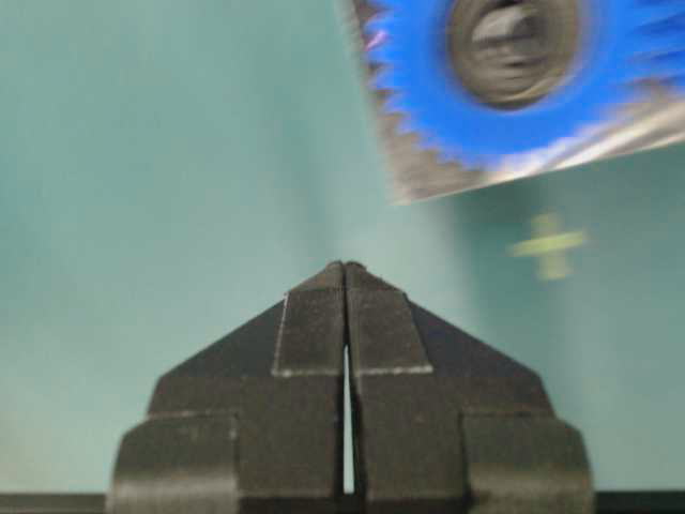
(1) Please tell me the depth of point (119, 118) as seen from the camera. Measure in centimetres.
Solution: 25.8 cm
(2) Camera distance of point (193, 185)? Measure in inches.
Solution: 10.5 in
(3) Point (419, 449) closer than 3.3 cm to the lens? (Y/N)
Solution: N
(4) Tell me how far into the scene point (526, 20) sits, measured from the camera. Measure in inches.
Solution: 6.3 in
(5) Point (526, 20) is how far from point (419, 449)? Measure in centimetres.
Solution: 11.6 cm
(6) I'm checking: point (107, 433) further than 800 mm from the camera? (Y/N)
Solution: N
